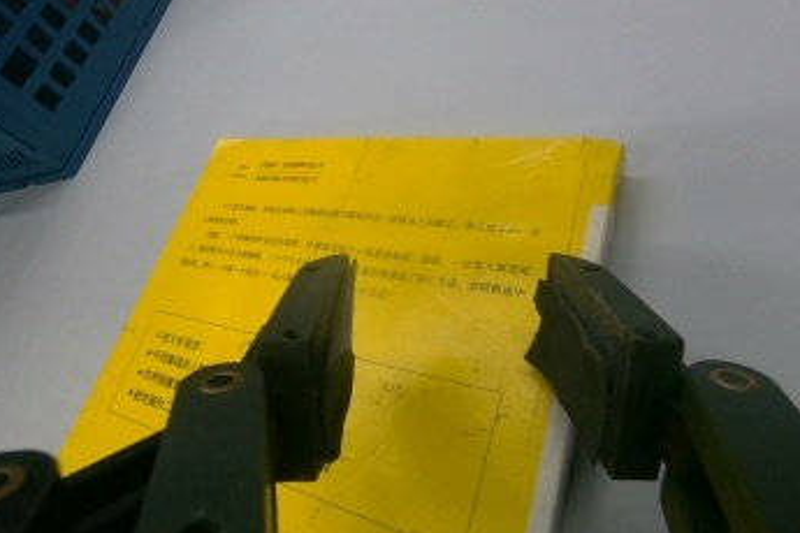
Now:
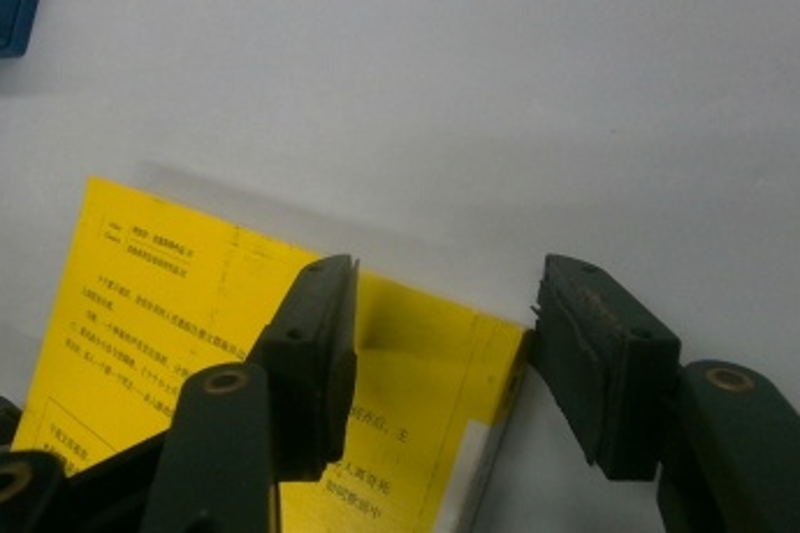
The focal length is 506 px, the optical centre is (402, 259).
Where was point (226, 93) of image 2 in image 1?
hidden
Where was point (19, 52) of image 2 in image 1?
[74, 171]
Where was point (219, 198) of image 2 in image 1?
hidden
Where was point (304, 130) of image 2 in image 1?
hidden
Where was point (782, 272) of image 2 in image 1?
[657, 232]
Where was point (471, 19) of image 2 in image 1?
[435, 115]
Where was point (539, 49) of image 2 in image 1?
[482, 127]
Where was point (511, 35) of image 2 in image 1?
[462, 122]
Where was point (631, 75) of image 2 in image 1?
[544, 134]
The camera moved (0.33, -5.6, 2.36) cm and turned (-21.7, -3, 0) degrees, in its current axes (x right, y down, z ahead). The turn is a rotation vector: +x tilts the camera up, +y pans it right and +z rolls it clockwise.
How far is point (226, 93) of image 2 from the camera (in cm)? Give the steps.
Same point in image 1: hidden, so can't triangulate
Depth by eye ≈ 16.5 cm
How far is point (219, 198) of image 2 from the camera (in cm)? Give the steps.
Same point in image 1: hidden, so can't triangulate
Depth by eye ≈ 15.9 cm
